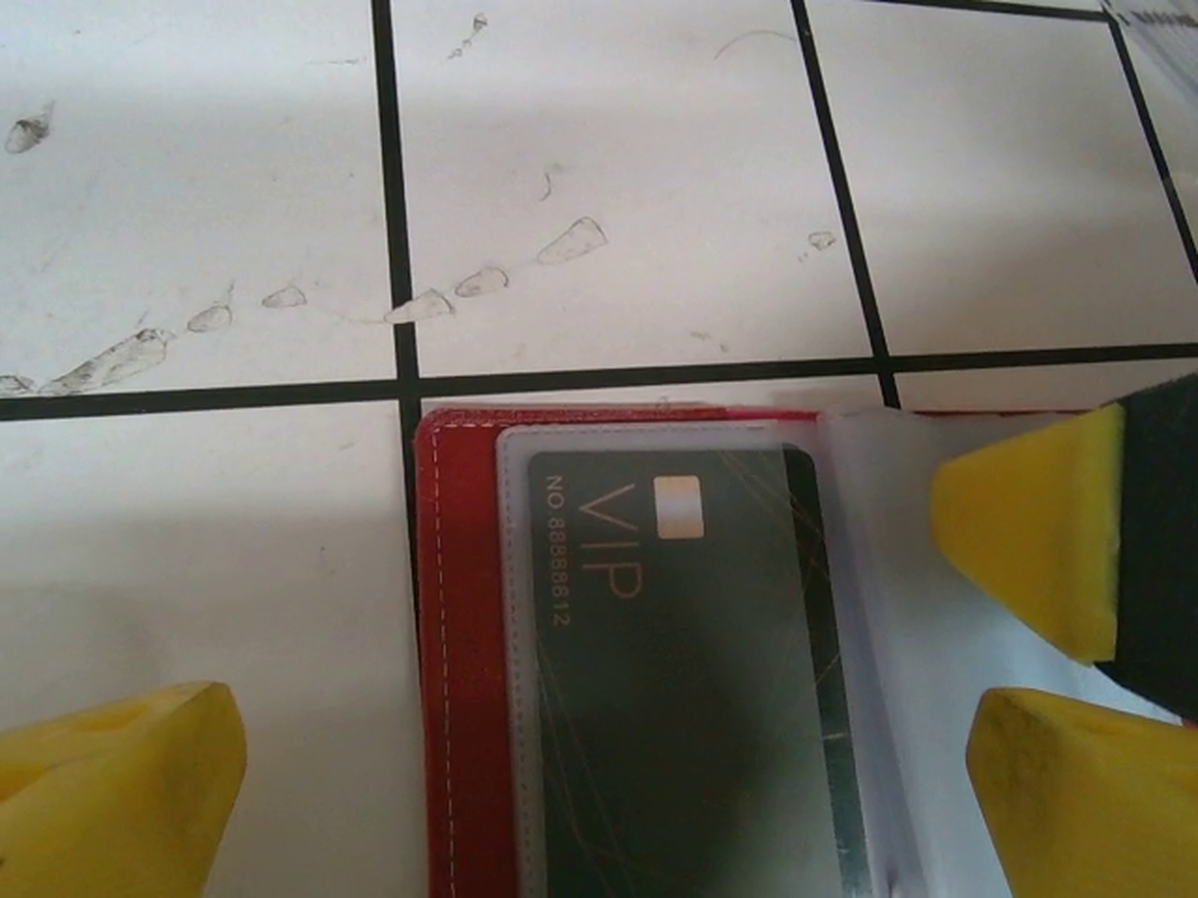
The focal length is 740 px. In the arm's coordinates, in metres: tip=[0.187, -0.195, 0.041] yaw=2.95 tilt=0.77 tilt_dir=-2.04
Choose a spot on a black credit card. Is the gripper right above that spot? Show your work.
Black credit card: at (701, 775)
Spot straight below the gripper: (564, 710)
Gap right in the image ≈ 0.022 m
Gap up in the image ≈ -0.011 m
Image right, in the arm's axes = (cos(yaw), sin(yaw)) = (cos(2.95), sin(2.95)) = (-0.982, 0.190)
Image up, in the arm's axes = (-sin(yaw), cos(yaw)) = (-0.190, -0.982)
Move = gap right × image right + gap up × image up = 0.022 × (-0.982, 0.190) + (-0.011) × (-0.190, -0.982) = (-0.020, 0.015) m
Target = tip + move = (0.187, -0.195) + (-0.020, 0.015) = (0.167, -0.180) m
Distance to move = √((-0.020)² + 0.015²) = 0.025 m
Lined up (within 0.02 m)? 0.025 ≥ 0.02, so no
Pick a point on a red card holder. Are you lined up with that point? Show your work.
Red card holder: at (463, 650)
Spot straight below the gripper: (564, 710)
Gap right in the image ≈ -0.016 m
Gap up in the image ≈ 0.009 m
Image right, in the arm's axes = (cos(yaw), sin(yaw)) = (cos(2.95), sin(2.95)) = (-0.982, 0.190)
Image up, in the arm's axes = (-sin(yaw), cos(yaw)) = (-0.190, -0.982)
Move = gap right × image right + gap up × image up = -0.016 × (-0.982, 0.190) + 0.009 × (-0.190, -0.982) = (0.014, -0.012) m
Target = tip + move = (0.187, -0.195) + (0.014, -0.012) = (0.201, -0.207) m
Distance to move = √(0.014² + (-0.012)²) = 0.018 m
Lined up (within 0.02 m)? 0.018 < 0.02, so yes
